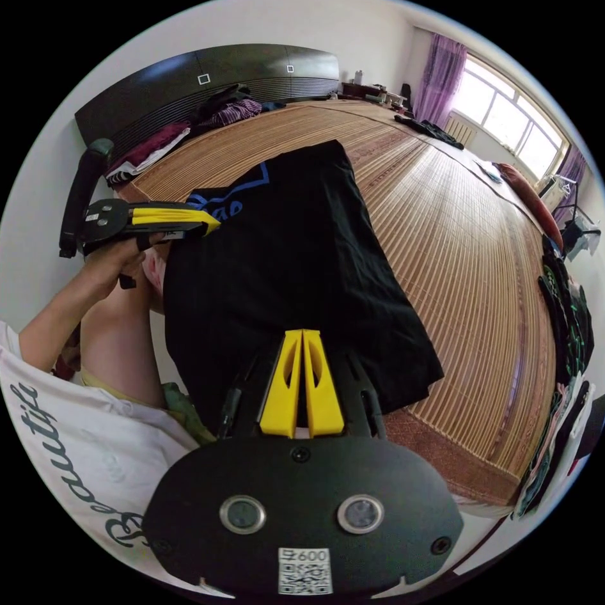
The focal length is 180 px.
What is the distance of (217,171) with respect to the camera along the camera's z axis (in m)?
0.398

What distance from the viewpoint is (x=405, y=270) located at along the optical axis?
282 millimetres

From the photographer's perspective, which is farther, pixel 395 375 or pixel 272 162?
pixel 272 162

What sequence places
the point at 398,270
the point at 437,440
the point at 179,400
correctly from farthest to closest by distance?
the point at 179,400 → the point at 398,270 → the point at 437,440

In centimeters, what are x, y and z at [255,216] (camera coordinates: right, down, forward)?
(-8.0, -14.7, 28.3)

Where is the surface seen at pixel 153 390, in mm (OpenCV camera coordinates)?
(-392, 226, 340)

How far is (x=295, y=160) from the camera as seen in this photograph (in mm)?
277

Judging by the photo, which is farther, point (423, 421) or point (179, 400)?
point (179, 400)

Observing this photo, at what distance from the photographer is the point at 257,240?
26.5cm

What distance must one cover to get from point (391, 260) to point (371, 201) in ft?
0.529

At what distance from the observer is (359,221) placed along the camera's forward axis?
26.8 centimetres

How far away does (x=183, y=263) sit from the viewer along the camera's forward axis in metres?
0.253

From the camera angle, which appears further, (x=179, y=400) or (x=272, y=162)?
(x=179, y=400)

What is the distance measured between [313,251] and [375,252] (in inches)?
3.85

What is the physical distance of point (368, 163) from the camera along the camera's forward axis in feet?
1.387

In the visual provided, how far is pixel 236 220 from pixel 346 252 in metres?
0.195

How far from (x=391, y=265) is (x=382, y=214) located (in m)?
0.129

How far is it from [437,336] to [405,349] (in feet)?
0.272

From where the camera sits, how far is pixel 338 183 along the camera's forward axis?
0.875 ft

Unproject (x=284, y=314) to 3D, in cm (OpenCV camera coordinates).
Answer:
(-2.3, 1.6, 22.4)

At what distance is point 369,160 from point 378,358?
1.834ft

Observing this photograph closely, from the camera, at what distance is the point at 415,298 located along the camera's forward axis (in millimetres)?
260

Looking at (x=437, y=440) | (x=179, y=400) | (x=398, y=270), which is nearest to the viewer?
(x=437, y=440)
